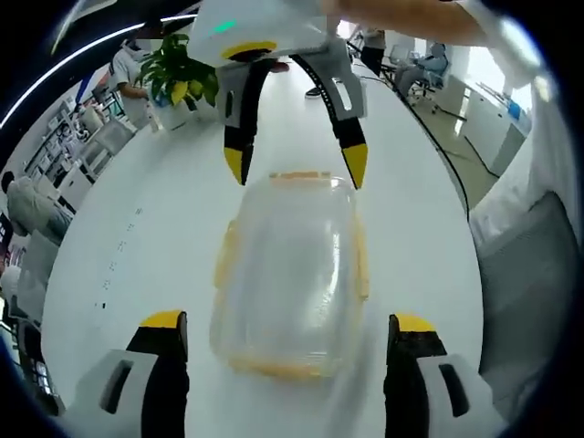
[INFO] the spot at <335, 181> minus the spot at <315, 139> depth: -72 mm.
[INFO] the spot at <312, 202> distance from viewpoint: 264 mm.
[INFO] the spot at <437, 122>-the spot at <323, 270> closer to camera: The spot at <323, 270>.
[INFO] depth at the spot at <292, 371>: 150 mm.
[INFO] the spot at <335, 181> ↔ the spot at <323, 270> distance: 141 mm.
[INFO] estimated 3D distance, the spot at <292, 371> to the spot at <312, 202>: 211 mm.
